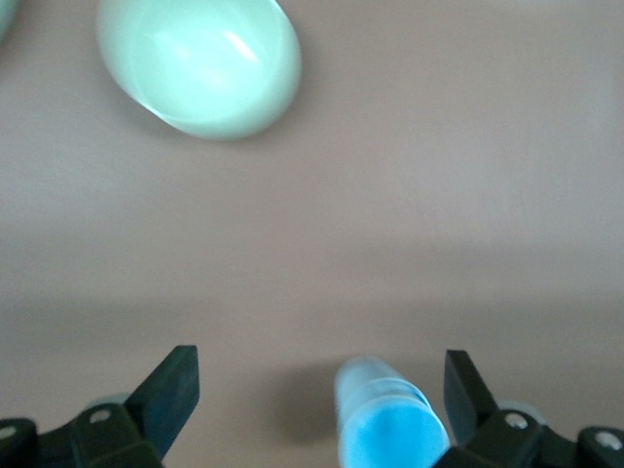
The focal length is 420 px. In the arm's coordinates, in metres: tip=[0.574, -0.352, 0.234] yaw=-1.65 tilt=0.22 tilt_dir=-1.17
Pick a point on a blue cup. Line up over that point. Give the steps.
Blue cup: pixel (389, 425)
Spot straight below the gripper: (289, 283)
Error right in the image ≈ 0.063 m
Error up in the image ≈ -0.088 m
Image right, in the arm's axes = (cos(yaw), sin(yaw)) = (cos(-1.65), sin(-1.65)) = (-0.079, -0.997)
Image up, in the arm's axes = (-sin(yaw), cos(yaw)) = (0.997, -0.079)
Move = error right · image right + error up · image up = 0.063 · (-0.079, -0.997) + (-0.088) · (0.997, -0.079) = (-0.093, -0.056) m
Goal = tip + move = (0.574, -0.352) + (-0.093, -0.056) = (0.481, -0.408) m
Distance to move = √((-0.093)² + (-0.056)²) = 0.109 m
Already lined up (within 0.02 m)? 0.109 ≥ 0.02, so no
